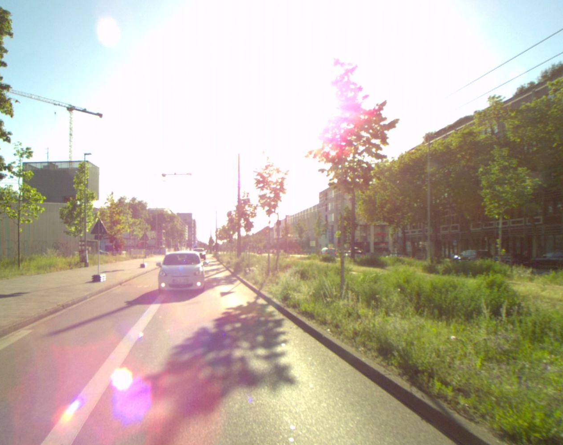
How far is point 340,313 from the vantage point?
8.90 m

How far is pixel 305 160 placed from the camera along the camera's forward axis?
10.2 m

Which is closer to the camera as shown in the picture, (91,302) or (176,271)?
(91,302)

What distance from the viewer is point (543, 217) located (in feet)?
175

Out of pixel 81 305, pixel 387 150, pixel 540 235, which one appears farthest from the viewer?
pixel 540 235

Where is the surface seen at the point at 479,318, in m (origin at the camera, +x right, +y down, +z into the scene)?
(3.21, 1.68, 7.72)

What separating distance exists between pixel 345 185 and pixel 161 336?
5733 mm

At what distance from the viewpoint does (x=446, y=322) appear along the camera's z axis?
8.37 meters

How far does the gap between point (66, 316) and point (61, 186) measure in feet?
159

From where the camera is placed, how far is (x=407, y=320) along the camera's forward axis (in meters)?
8.43

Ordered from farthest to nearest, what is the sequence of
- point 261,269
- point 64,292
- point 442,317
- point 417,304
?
point 261,269
point 64,292
point 417,304
point 442,317

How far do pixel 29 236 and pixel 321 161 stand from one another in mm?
35242

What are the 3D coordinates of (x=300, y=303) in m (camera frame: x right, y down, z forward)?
(0.35, 2.10, 10.65)

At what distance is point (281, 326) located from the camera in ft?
27.7

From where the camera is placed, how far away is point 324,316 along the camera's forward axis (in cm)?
876

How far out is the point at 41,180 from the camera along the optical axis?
50.1m

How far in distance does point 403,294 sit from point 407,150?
59763 mm

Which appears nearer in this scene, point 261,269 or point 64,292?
point 64,292

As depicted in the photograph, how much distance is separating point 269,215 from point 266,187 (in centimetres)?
137

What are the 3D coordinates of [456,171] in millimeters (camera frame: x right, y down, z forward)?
(19929, -5881, 55457)

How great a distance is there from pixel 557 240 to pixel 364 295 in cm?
5186

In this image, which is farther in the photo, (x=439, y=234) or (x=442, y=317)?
(x=439, y=234)

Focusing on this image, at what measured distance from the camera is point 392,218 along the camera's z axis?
32.7 metres
